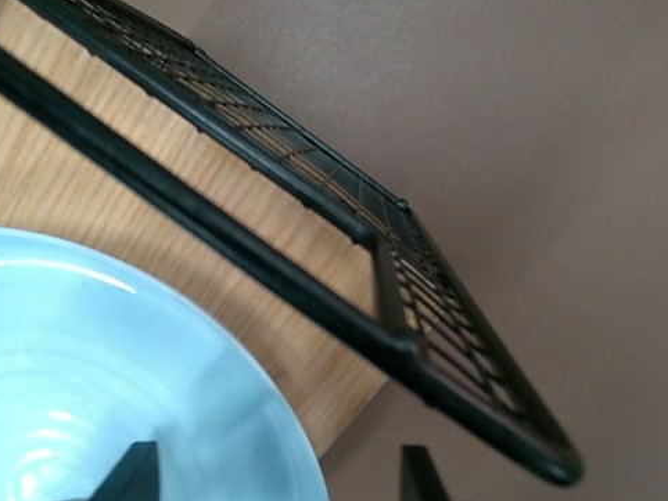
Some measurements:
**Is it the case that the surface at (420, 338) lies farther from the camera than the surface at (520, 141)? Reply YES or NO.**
NO

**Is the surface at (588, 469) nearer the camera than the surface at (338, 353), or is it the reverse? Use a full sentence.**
In this photo, of the surface at (588, 469) and the surface at (338, 353), the one closer to the camera is the surface at (338, 353).

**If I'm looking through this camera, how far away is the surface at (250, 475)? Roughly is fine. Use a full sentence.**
Looking through the camera, the surface at (250, 475) is about 0.15 m away.

